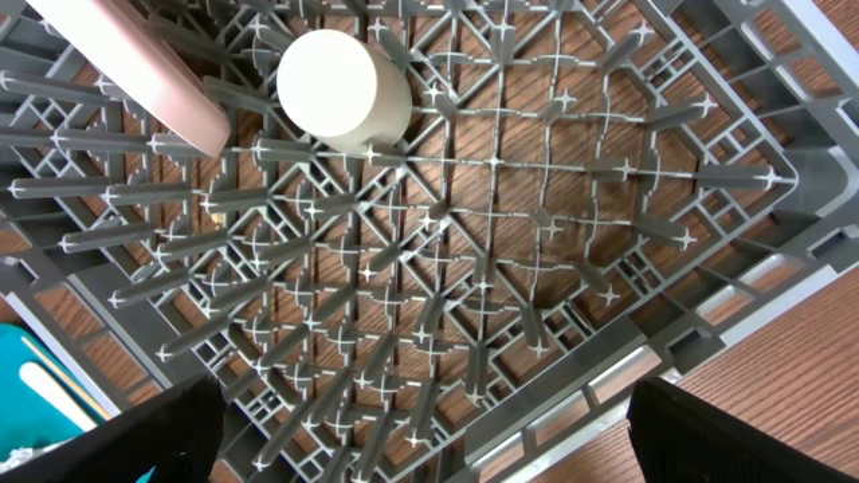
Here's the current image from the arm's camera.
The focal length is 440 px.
Input: how do i move the hand so it points straight at the white cup at 344,94, left/right and up/down
Measure in cm.
Output: To line the gripper up with the white cup at 344,94, it should move 4.6 centimeters left and 4.5 centimeters up.
Input: From where this photo was taken, how far away is the white cup at 344,94? Measure in cm.
Output: From the viewpoint of this photo, the white cup at 344,94 is 23.9 centimeters away.
